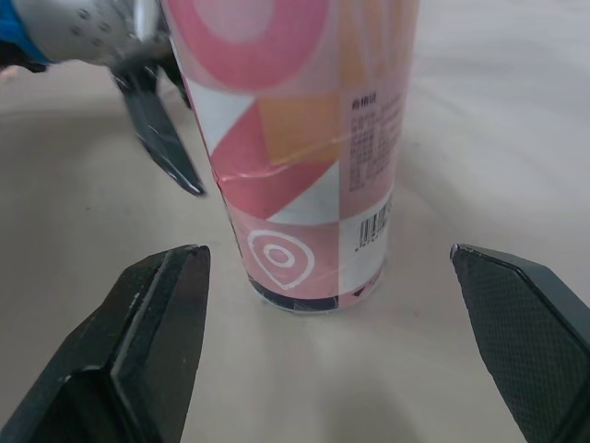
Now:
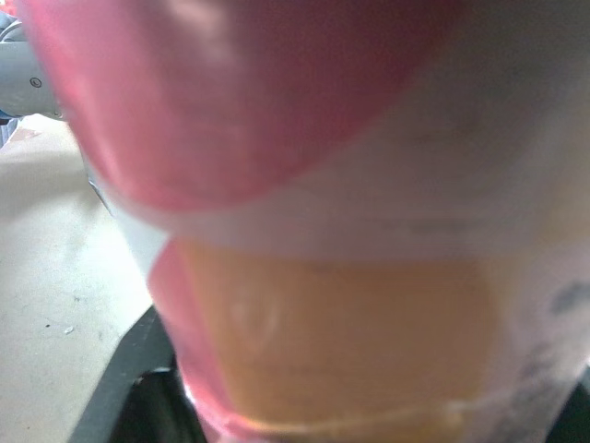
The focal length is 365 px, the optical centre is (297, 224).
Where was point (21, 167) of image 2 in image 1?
[19, 107]
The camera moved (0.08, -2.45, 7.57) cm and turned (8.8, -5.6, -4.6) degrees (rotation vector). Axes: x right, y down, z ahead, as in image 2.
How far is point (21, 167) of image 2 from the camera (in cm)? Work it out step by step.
In image 1: (19, 107)
Lens distortion: small
Corrected for the turn = (19, 107) rotated by (-8.8, 5.6, 4.6) degrees = (88, 154)
Disparity in x = 88 - 21 = 67 px
Pixels from centre = 88 - 297 = -209 px
Depth = (focal length · move right - pixels from centre · move ahead) / disparity = (365 · 0.08 - (-209) · 7.57) / 67 = (29.2 - (-1582.13)) / 67 = 1611.33 / 67 = 24.0 cm
